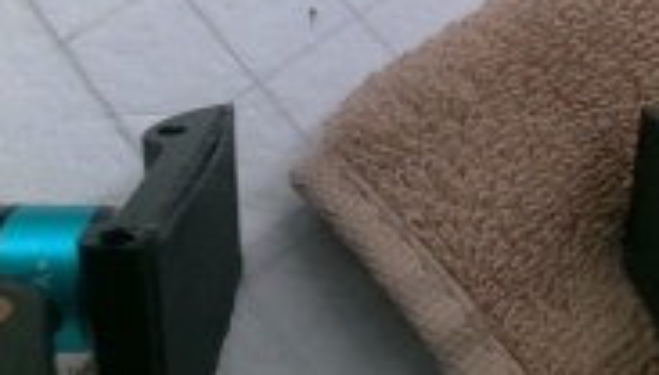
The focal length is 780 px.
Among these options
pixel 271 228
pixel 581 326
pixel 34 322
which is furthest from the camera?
pixel 271 228

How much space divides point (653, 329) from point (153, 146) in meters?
0.059

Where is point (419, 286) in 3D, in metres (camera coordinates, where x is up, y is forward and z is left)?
(-0.011, 0.087, -0.010)

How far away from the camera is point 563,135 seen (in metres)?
0.094

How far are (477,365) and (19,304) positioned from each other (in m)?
0.046

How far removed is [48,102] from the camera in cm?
11.6

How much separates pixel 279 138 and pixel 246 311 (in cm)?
2.6

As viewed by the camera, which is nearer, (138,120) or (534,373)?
(534,373)

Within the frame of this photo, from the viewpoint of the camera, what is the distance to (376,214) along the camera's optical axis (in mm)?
89

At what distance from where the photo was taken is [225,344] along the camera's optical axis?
104mm

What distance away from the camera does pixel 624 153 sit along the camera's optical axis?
0.095 meters

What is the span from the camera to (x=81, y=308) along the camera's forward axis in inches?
2.99

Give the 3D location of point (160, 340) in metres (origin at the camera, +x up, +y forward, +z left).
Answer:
(-0.013, 0.069, 0.015)

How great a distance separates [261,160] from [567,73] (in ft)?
0.146

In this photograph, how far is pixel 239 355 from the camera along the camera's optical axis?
10.3 cm

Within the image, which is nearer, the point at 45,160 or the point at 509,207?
the point at 509,207

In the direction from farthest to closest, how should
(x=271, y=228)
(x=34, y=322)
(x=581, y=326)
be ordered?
(x=271, y=228) → (x=581, y=326) → (x=34, y=322)

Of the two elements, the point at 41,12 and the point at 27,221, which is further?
the point at 41,12

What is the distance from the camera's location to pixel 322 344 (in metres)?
0.104

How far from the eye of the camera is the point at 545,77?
0.314ft

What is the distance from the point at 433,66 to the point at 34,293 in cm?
5.2

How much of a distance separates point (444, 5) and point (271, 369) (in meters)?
0.063

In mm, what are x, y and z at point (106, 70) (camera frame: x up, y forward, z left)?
(18, 118, 33)
